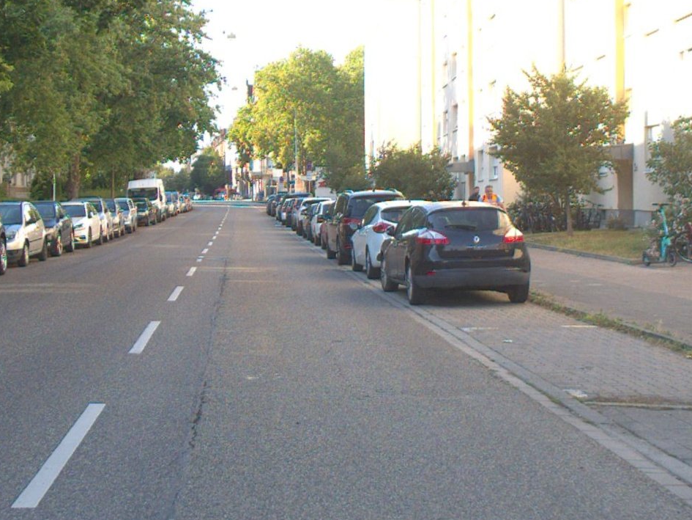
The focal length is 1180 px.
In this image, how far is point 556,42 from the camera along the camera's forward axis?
49.3m

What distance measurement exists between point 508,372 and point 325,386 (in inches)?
74.1

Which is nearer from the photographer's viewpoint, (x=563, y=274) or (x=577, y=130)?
(x=563, y=274)

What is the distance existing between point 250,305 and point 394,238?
3.49m

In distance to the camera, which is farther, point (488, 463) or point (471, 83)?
point (471, 83)

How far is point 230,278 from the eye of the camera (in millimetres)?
23293

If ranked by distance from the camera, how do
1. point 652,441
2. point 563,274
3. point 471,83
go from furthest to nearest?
point 471,83 > point 563,274 > point 652,441

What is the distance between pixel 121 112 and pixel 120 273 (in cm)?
5008

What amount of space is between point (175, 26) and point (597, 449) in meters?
64.3

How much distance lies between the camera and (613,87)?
136 feet

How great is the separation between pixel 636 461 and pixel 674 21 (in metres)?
29.6

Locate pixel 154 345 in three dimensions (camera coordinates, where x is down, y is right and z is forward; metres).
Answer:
(0.86, -2.01, 12.38)

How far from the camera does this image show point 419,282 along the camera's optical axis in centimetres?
1744

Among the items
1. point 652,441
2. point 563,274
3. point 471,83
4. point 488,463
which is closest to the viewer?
point 488,463

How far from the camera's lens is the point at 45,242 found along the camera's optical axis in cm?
2893

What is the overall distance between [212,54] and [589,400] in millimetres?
64980

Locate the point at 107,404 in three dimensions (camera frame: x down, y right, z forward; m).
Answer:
(1.04, -1.80, 8.88)

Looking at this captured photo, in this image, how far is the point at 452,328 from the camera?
14441 mm

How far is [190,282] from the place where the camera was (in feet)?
72.5

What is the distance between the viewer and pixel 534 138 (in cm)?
3394

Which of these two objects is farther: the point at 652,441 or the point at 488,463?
the point at 652,441

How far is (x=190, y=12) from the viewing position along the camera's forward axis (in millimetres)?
75757

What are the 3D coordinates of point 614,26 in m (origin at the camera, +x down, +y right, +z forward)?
(-7.69, 9.24, 41.11)
